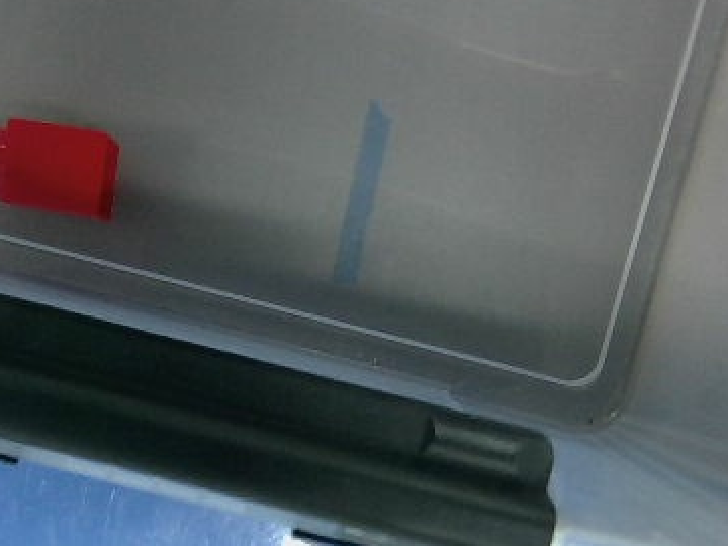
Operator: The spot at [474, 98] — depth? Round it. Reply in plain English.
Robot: The spot at [474, 98] sits 39 cm from the camera.
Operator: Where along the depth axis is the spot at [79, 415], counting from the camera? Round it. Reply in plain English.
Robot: The spot at [79, 415] sits 20 cm from the camera.
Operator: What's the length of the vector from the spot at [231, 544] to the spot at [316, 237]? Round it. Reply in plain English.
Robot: Measured in 3D, the distance from the spot at [231, 544] to the spot at [316, 237] is 13 cm.
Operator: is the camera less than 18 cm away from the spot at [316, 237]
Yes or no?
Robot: No
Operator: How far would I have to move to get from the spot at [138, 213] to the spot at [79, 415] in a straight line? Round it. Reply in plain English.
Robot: As the crow flies, the spot at [138, 213] to the spot at [79, 415] is 18 cm.
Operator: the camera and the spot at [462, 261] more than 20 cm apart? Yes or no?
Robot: Yes
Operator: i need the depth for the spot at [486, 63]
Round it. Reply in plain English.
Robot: The z-distance from the camera to the spot at [486, 63] is 39 cm.
